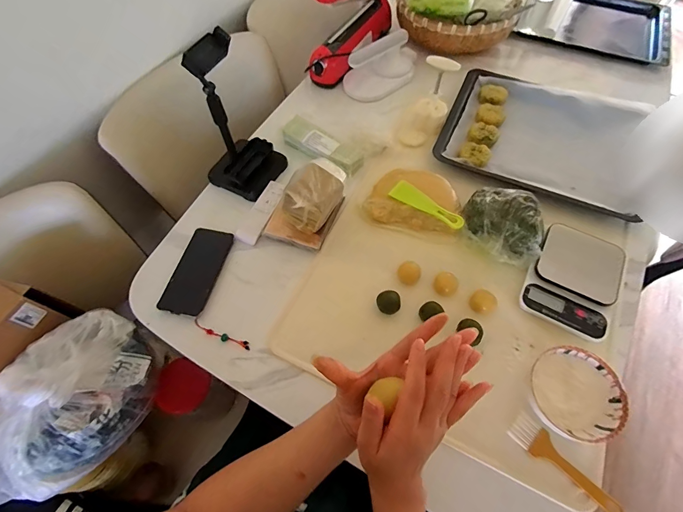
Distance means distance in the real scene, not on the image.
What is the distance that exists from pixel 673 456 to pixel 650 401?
0.523ft

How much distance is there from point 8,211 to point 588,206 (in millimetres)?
1012

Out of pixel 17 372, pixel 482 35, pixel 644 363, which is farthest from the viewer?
pixel 644 363

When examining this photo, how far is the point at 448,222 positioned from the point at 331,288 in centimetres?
23.2

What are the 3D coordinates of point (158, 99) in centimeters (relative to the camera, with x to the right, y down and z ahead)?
(-37.6, -32.2, 71.2)

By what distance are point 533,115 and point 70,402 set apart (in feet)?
3.27

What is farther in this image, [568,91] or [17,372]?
[568,91]

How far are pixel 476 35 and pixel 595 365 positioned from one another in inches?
29.14

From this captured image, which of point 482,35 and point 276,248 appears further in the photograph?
point 482,35

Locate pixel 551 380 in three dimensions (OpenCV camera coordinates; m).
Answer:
(0.286, 0.169, 0.471)

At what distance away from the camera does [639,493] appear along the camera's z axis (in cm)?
104.0

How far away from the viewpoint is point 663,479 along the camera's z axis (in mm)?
1050

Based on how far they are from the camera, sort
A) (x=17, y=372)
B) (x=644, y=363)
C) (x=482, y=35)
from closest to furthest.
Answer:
(x=17, y=372), (x=482, y=35), (x=644, y=363)

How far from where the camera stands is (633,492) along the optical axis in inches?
41.12

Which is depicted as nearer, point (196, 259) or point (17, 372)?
point (17, 372)

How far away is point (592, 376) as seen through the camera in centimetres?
46.9

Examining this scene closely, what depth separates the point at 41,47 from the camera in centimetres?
47.0

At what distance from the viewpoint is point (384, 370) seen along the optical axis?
37.1 cm

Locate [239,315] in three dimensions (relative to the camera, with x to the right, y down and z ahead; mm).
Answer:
(-166, 96, 563)

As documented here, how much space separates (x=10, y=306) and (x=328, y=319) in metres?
0.47

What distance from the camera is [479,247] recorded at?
1.982ft

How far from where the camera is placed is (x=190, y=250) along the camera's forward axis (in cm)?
61.2

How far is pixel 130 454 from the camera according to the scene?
65.0cm
